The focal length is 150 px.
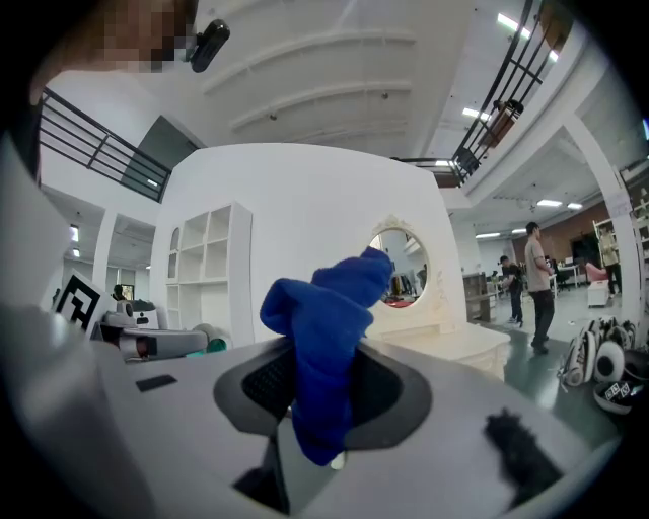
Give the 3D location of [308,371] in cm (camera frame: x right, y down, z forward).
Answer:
(-1.0, 6.2, 7.5)

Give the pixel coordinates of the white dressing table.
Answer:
(461, 343)

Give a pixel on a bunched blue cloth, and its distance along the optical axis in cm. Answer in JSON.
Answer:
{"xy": [328, 341], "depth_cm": 7.2}

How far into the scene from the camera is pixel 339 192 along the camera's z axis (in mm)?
1208

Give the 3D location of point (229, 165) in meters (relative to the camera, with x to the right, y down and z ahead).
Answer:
(-1.231, -1.220, 1.568)

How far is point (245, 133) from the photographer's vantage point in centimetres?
372.6

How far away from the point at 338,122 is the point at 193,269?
5232mm

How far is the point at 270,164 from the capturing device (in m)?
1.42

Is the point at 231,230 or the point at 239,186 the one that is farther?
the point at 239,186

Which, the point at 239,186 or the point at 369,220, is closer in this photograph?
the point at 369,220

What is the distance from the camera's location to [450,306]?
2.874 feet

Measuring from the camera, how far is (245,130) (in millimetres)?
3617

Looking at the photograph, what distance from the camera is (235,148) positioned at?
1625 millimetres

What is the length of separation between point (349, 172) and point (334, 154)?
285mm

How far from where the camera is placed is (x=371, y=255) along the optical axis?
99 millimetres

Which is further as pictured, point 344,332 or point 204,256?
point 204,256

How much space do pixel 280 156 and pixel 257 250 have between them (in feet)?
3.44

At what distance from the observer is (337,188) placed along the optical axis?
3.995 feet

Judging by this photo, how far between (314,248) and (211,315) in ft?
4.07
